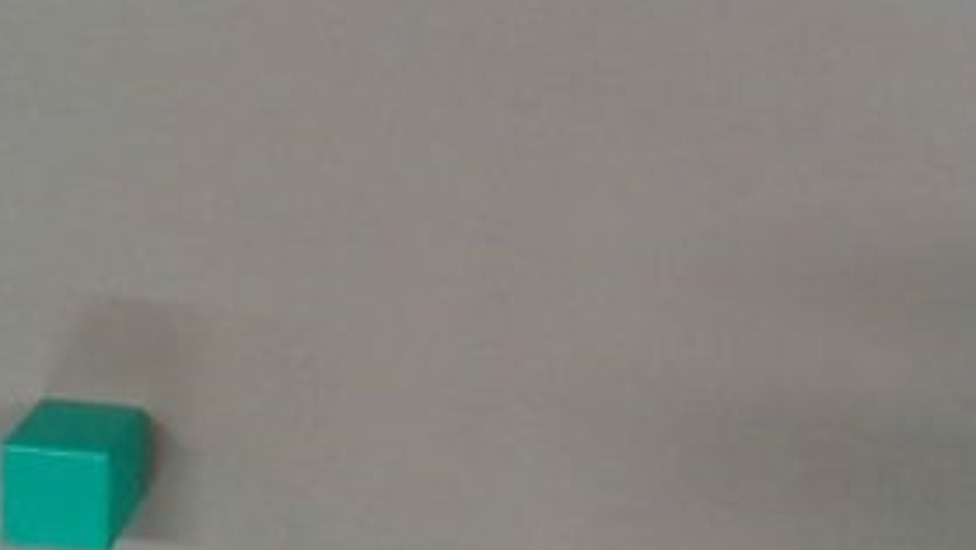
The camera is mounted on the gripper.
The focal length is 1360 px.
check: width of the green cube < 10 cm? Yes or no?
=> Yes
